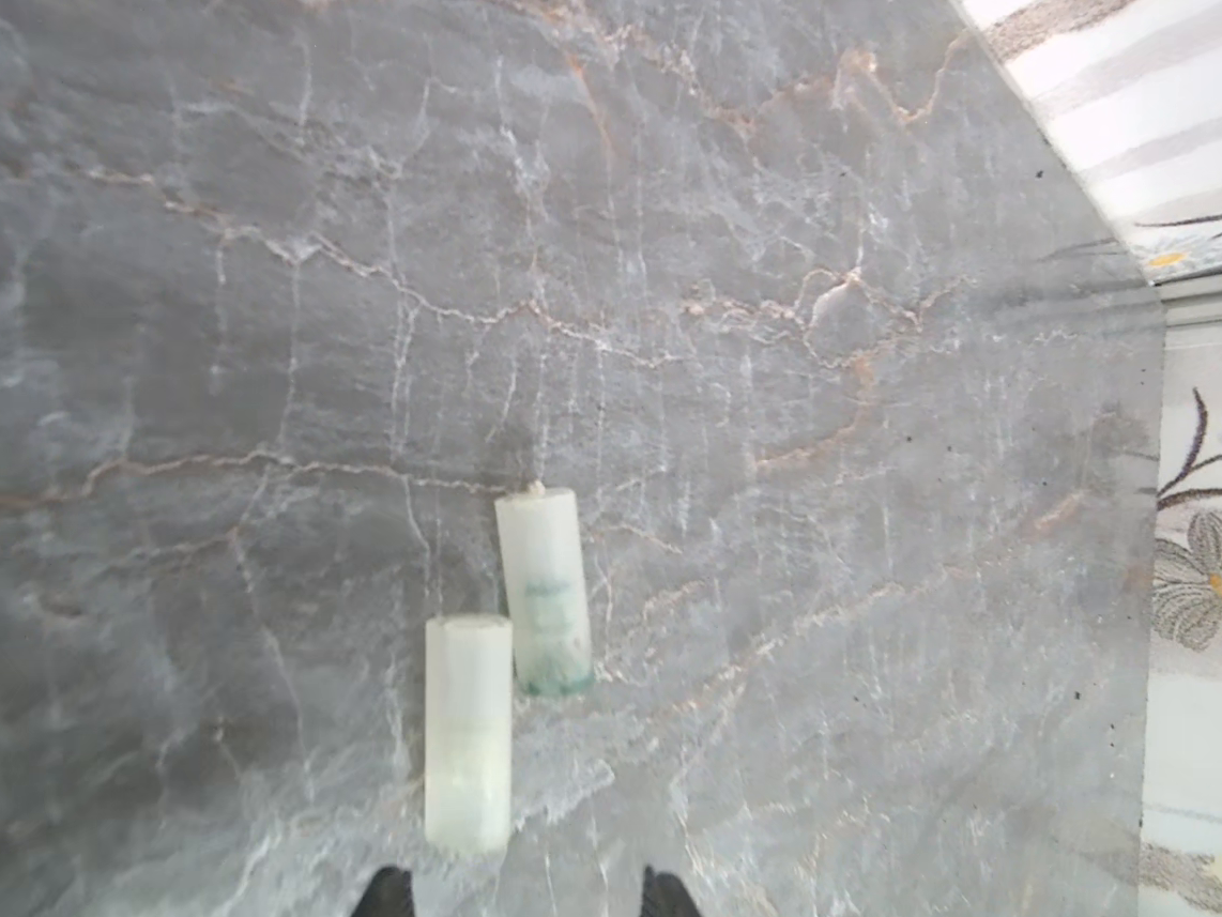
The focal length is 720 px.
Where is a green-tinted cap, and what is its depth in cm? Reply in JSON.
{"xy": [541, 590], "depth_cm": 13.3}
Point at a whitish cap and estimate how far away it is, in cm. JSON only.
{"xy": [468, 734], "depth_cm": 12.1}
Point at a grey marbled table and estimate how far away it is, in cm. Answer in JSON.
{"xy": [37, 304], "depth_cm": 9.2}
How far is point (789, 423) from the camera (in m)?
0.205
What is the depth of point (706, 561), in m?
0.182
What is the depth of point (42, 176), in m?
0.092
